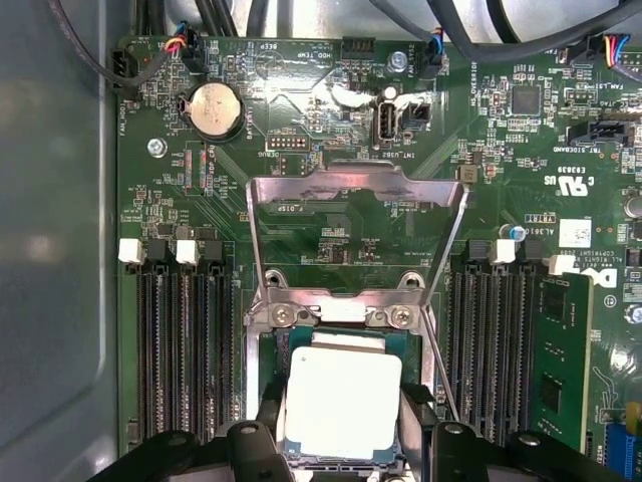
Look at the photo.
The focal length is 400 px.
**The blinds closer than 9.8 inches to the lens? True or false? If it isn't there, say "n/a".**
n/a

